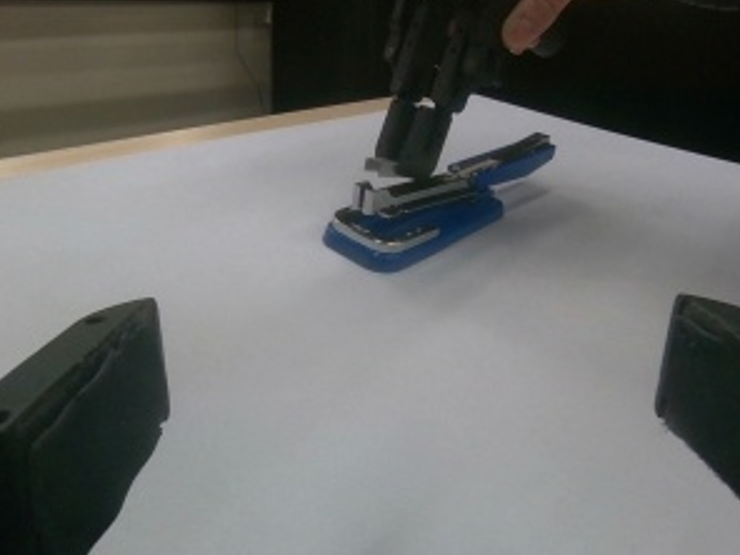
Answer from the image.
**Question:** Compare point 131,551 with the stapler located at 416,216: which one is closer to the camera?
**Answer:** point 131,551

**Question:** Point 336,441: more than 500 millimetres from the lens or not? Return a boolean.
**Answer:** false

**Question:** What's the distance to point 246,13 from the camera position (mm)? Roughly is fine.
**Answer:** 1626

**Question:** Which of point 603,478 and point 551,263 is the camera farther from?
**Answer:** point 551,263

